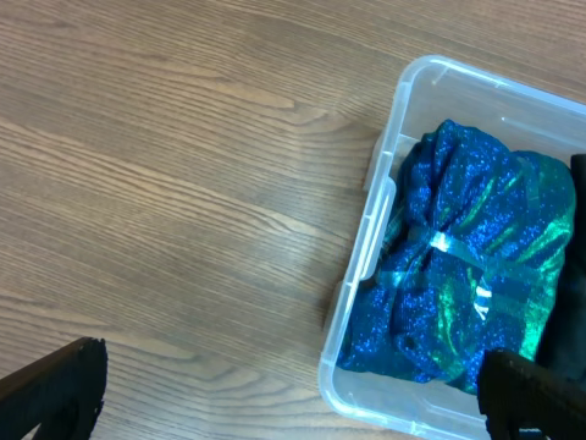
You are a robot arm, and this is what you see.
Seen from the camera, of the spot at 236,314 and the spot at 401,108 the further one is the spot at 236,314.
Seen from the camera, of the spot at 499,160 and the spot at 15,306 the further one is the spot at 15,306.
Seen from the camera, of the spot at 322,231 and the spot at 585,220 the further one is the spot at 322,231.
In this image, the depth of the spot at 347,335 is roughly 31.6 centimetres.
The direct distance between the spot at 236,314 and the spot at 322,231 works out to 12.4 centimetres.
